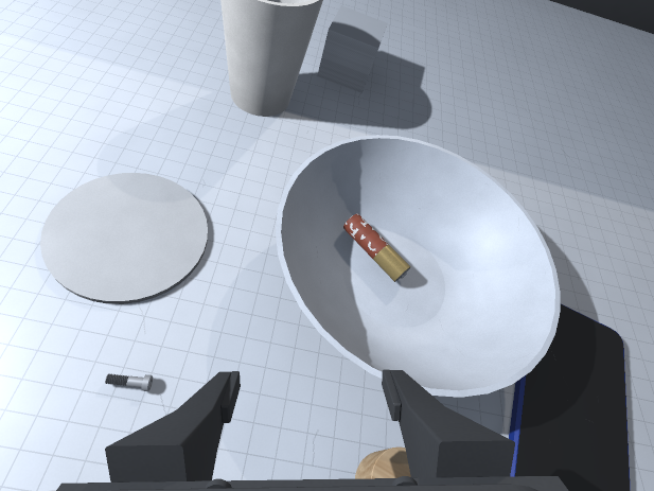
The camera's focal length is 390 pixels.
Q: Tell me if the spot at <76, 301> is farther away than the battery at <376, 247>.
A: Nope.
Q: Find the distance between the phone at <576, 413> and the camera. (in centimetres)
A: Depth: 23.5 cm.
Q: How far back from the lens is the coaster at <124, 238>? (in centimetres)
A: Maybe 22.9 cm.
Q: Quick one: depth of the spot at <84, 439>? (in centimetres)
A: About 17.7 cm.
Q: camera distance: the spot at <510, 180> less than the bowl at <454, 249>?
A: Nope.
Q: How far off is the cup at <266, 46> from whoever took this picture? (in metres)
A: Close to 0.259 m.
